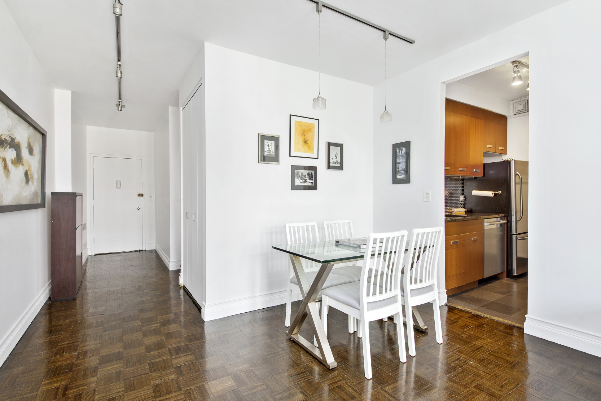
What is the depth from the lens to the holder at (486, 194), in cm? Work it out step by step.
Edges: (471, 192), (500, 193)
True size across the line of sight ≈ 42.9 cm
Size in the image = √((500 - 471)² + (193 - 192)²) = 29 px
Focal length ≈ 300 px
Depth = focal length · true size / size in the image = 300 · 42.9 / 29 = 443.8 cm
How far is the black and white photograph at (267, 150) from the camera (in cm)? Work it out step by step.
Edges: (269, 134), (269, 163)
True size across the line of sight ≈ 31.1 cm
Size in the image = 163 - 134 = 29 px
Depth = focal length · true size / size in the image = 300 · 31.1 / 29 = 321.7 cm
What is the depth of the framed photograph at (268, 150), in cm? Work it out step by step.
Edges: (268, 134), (269, 163)
True size across the line of sight ≈ 31.2 cm
Size in the image = √((269 - 268)² + (163 - 134)²) = 29 px
Depth = focal length · true size / size in the image = 300 · 31.2 / 29 = 322.8 cm
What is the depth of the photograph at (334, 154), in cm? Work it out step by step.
Edges: (334, 142), (334, 169)
True size across the line of sight ≈ 33.6 cm
Size in the image = 169 - 142 = 27 px
Depth = focal length · true size / size in the image = 300 · 33.6 / 27 = 373.3 cm
